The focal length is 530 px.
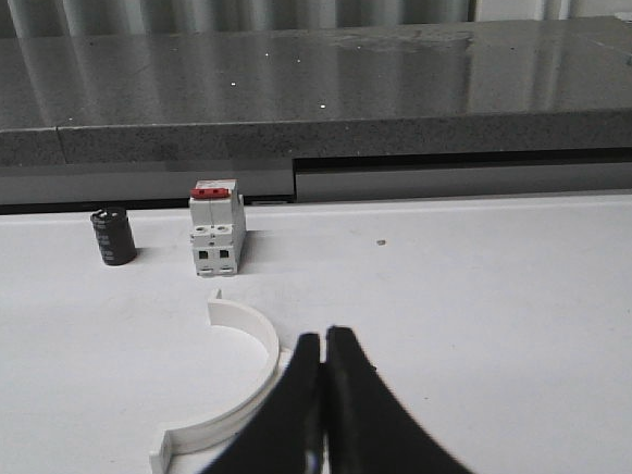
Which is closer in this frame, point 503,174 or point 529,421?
point 529,421

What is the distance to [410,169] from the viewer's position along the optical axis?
0.567 metres

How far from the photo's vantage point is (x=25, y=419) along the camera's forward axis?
341 mm

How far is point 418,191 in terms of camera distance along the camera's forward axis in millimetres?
581

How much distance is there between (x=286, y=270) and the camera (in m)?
0.472

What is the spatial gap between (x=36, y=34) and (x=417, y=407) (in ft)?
3.382

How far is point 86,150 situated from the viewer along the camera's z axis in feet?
1.777

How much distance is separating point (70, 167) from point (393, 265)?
353 millimetres

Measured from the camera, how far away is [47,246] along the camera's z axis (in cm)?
53.6

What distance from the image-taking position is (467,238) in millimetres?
504

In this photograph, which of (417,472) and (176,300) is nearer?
(417,472)

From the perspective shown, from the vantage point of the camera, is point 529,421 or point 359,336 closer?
point 529,421

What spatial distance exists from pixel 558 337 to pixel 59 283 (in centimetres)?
40.8

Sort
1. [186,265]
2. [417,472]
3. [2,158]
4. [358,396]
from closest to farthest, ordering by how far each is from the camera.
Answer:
[417,472]
[358,396]
[186,265]
[2,158]

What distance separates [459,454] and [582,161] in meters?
0.391

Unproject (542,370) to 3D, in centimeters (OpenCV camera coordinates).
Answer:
(14.9, 8.8, 35.5)

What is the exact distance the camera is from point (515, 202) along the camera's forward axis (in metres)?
0.563

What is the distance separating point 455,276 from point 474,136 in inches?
6.32

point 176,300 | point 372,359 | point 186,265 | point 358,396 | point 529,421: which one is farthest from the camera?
point 186,265

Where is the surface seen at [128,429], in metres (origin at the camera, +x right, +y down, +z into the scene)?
(-0.113, 0.116, 0.330)

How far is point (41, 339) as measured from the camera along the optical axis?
40.8 cm

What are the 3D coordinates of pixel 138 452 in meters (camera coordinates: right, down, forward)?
(-0.102, 0.124, 0.316)
